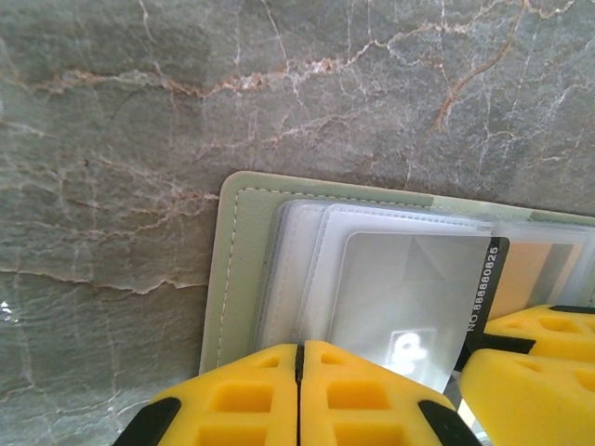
Query: How far back from the lens is the spot at (533,378)?
Result: Approximately 9cm.
Query: Tell me how far into the scene the spot at (205,221) sits, measured from the camera.
Result: Approximately 8cm.
Query: please estimate depth for the spot at (225,303)
Result: Approximately 9cm.
Query: distance from camera to the spot at (363,99)?
Result: Approximately 9cm.
Query: How far off is the spot at (357,273) from whoever took this picture?
Result: Approximately 9cm.
Query: Less than 20cm between the lens and the spot at (420,214)? (yes/no)
Result: Yes.
Query: In this photo, does the spot at (461,134) lie less than 7cm from the point the shot was taken from? (yes/no)
Result: No.
